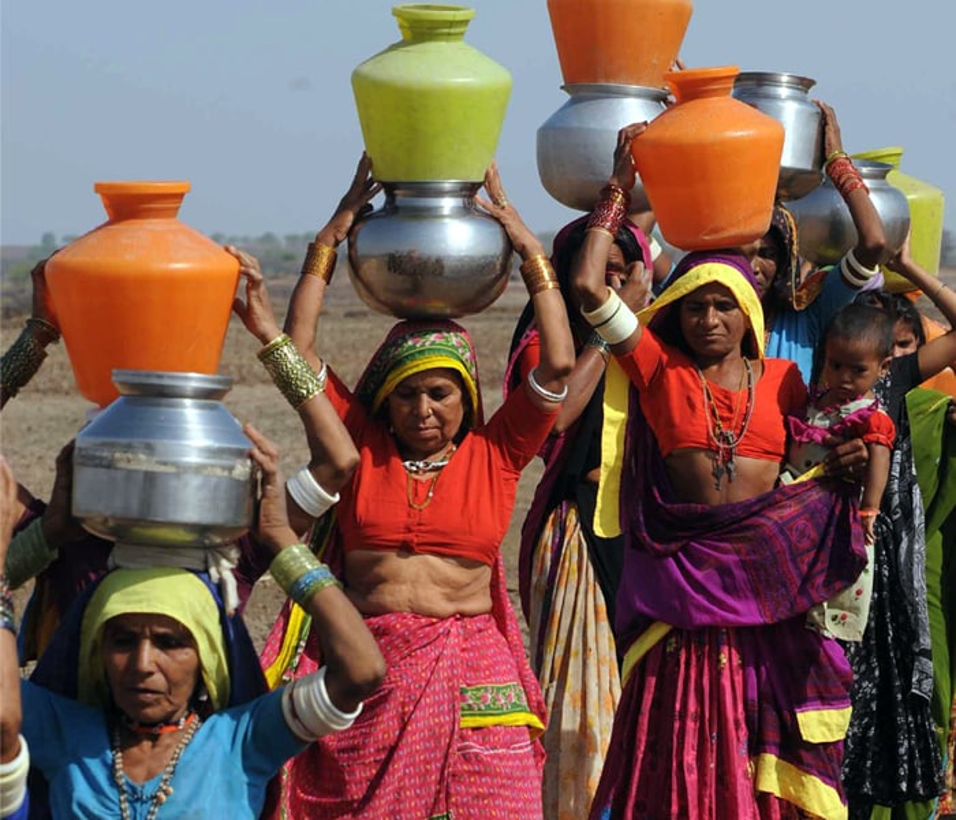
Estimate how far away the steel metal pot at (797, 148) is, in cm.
1228.9
